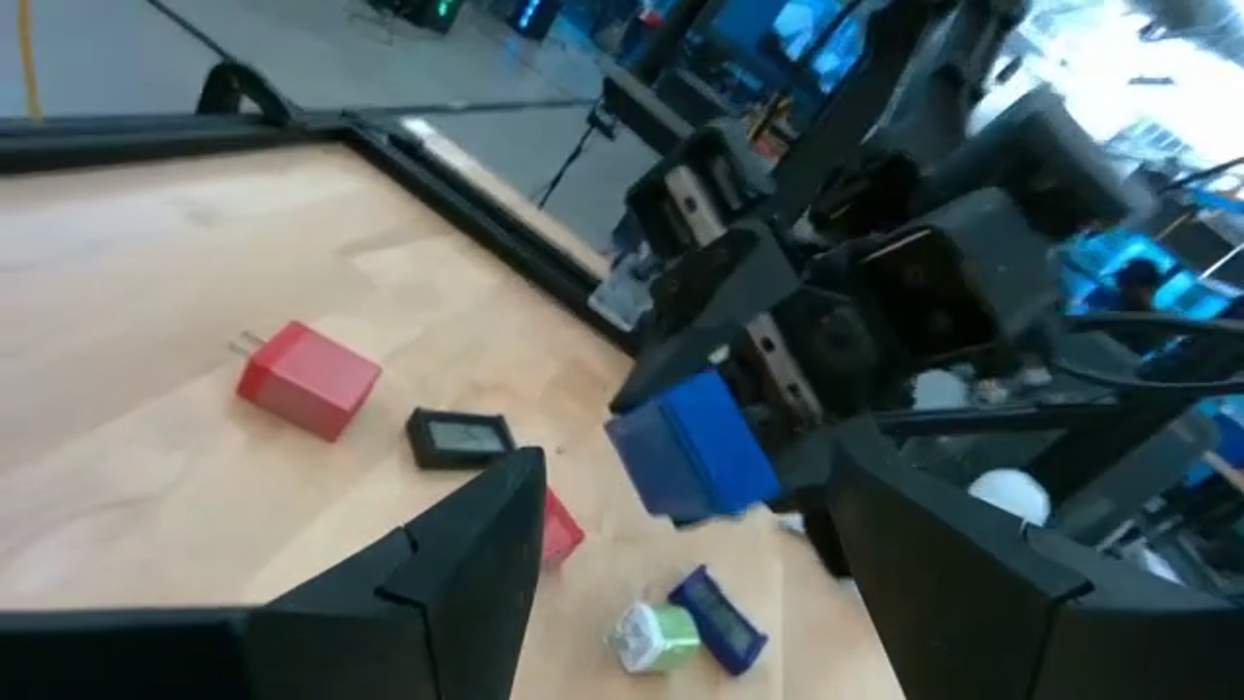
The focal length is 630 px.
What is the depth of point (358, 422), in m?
0.357
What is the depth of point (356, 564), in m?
0.066
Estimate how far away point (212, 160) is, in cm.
45.9
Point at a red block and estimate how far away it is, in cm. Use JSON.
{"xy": [308, 380], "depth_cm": 32.3}
